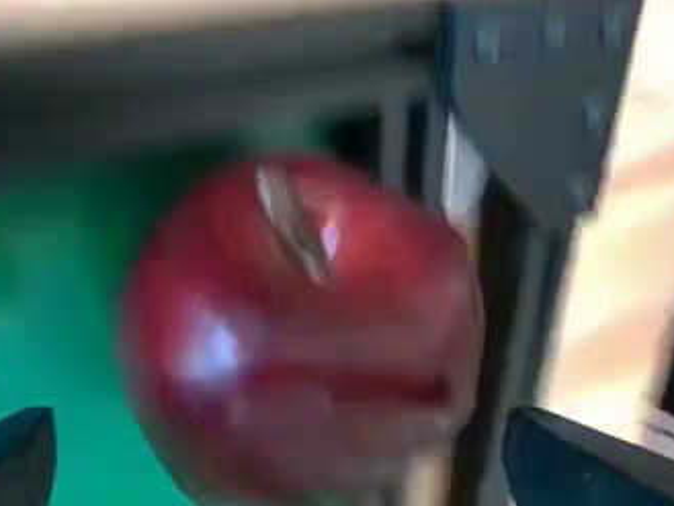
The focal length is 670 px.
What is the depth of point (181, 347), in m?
0.12
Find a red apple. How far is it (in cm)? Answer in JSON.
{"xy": [298, 334], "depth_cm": 11.4}
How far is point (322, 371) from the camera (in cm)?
11.6
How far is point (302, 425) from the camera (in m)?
0.12
